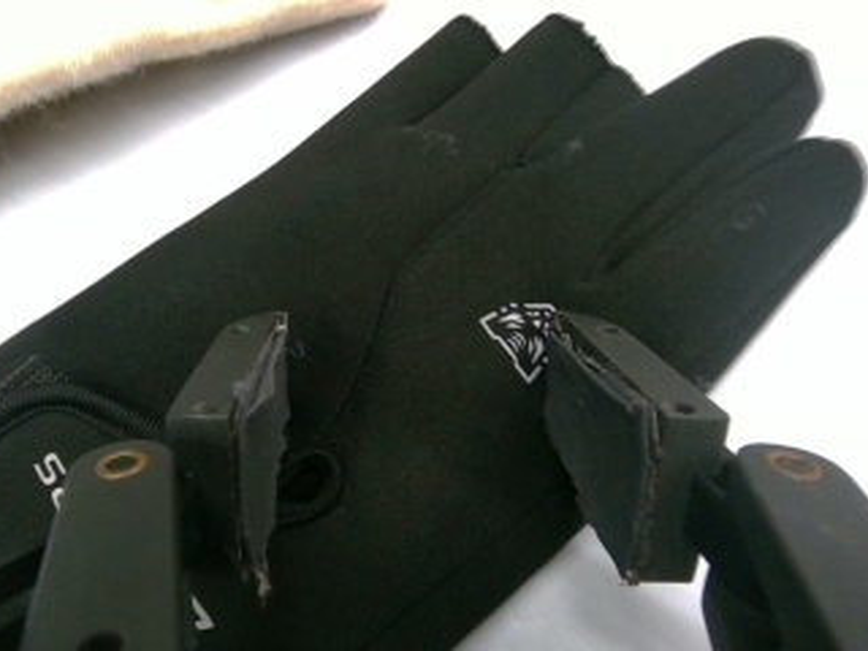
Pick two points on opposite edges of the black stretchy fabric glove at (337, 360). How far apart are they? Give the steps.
True size ≈ 9.0 cm
Opposite edges: (223, 200), (505, 595)
Size in pixels = √((505 - 223)² + (595 - 200)²) = 485 px
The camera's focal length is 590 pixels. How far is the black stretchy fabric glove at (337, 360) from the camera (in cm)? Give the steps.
Depth = focal length · true size / size in pixels = 590 · 9.0 / 485 = 10.9 cm
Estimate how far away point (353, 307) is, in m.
0.109
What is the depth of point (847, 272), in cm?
11.0
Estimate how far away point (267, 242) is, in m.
0.115
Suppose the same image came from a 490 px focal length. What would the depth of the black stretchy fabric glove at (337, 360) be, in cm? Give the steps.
Depth = focal length · true size / size in pixels = 490 · 9.0 / 485 = 9.1 cm
